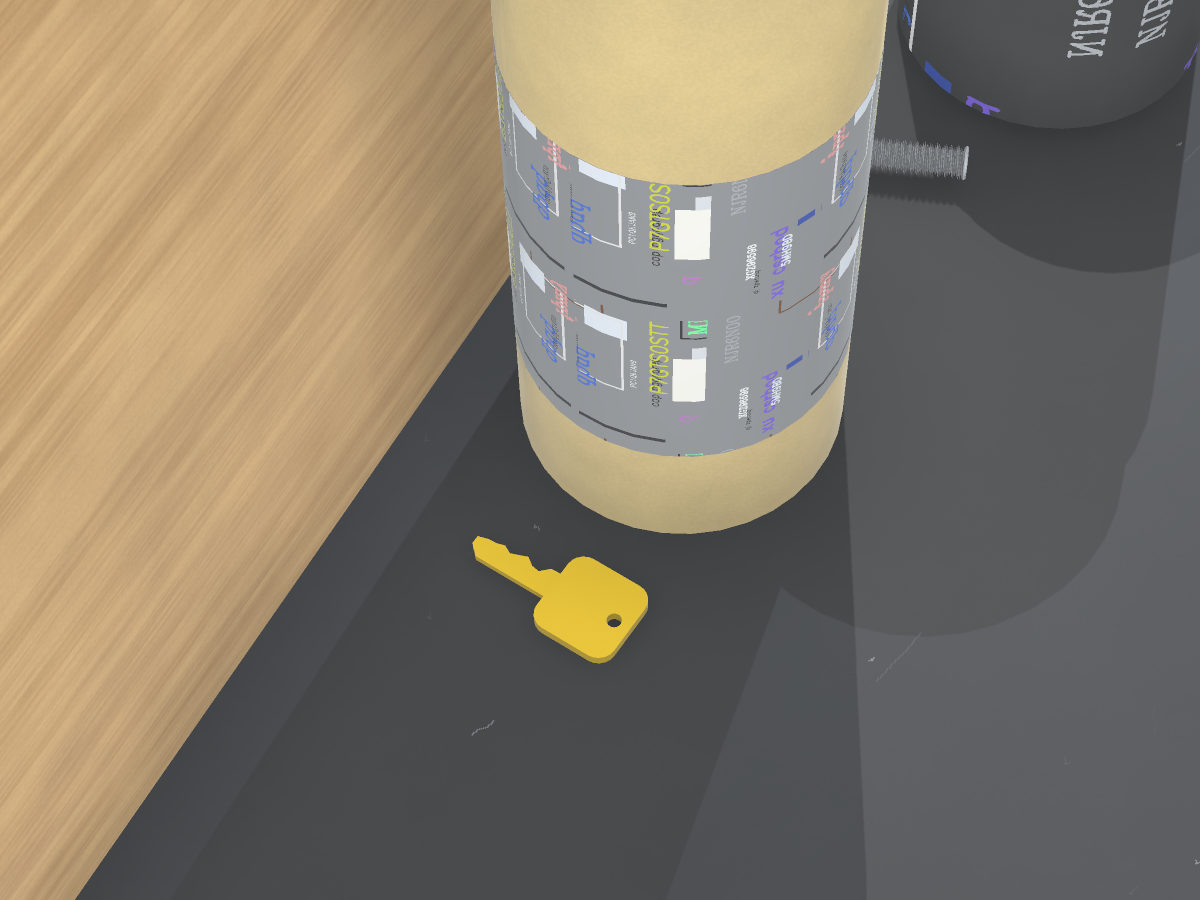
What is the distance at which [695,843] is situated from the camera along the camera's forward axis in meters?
0.695

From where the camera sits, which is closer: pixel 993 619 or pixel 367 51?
pixel 367 51

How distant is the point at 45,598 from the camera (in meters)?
0.600

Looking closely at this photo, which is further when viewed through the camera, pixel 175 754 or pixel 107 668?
pixel 175 754

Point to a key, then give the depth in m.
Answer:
(574,600), 0.727 m

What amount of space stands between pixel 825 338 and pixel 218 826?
0.637ft

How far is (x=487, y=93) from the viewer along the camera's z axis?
708mm

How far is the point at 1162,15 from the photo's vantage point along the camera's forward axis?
0.766 metres

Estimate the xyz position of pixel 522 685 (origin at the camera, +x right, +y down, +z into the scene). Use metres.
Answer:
(-0.020, 0.060, 0.718)

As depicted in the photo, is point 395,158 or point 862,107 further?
point 395,158

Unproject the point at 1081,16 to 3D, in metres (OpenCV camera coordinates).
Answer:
(0.130, -0.117, 0.757)

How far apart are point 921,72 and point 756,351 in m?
0.181

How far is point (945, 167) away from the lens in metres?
0.786

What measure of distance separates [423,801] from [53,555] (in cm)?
14.5

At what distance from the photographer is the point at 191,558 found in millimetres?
664

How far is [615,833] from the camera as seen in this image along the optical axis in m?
0.696

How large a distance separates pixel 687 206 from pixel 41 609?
6.50 inches

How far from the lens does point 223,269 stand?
2.002 feet
